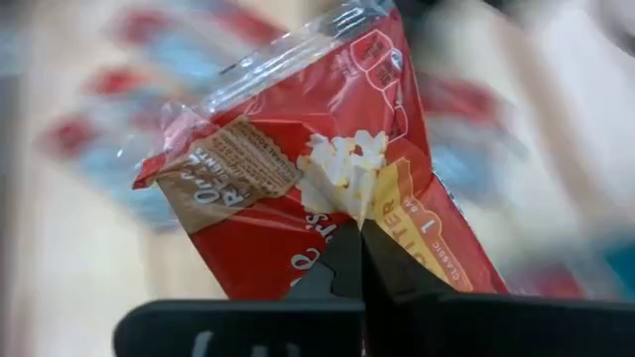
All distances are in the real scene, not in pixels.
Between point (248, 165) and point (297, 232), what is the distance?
1.11 inches

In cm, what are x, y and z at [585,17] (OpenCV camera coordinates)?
(29.3, -17.9, 34.9)

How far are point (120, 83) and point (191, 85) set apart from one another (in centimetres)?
8.3

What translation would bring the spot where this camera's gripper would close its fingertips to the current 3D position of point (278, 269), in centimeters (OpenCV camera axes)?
(-2.5, 1.3, 0.5)

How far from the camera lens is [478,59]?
345 mm

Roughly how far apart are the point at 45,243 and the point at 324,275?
0.35m

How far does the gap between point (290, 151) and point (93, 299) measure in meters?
0.29

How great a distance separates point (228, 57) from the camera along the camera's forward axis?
338 millimetres

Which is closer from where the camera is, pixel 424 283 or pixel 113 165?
pixel 424 283

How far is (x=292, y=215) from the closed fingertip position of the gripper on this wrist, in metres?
0.02

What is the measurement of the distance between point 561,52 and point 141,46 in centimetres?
45.8

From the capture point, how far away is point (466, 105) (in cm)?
33.2

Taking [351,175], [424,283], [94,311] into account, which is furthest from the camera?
[94,311]

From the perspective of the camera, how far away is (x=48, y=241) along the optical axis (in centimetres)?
29.7

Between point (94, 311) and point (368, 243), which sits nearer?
point (368, 243)

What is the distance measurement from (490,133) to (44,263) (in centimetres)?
44.5

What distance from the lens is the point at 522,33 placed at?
349mm

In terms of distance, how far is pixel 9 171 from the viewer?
31.5 centimetres

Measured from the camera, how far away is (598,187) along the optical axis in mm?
297

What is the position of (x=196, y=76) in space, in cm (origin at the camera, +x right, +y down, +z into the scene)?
(-12.7, -10.7, 33.2)

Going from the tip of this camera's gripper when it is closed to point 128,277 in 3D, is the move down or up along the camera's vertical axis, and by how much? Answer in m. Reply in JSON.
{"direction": "down", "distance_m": 0.069}

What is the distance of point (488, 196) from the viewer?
0.30 m

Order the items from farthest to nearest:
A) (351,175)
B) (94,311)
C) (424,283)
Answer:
(94,311), (351,175), (424,283)

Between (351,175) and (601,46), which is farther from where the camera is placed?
(601,46)

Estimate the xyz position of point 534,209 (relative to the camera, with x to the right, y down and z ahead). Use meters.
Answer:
(0.202, 0.028, 0.299)

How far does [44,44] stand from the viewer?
0.37 metres

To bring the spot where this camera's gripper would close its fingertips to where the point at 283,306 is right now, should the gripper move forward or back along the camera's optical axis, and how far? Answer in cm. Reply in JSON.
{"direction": "back", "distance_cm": 7.4}
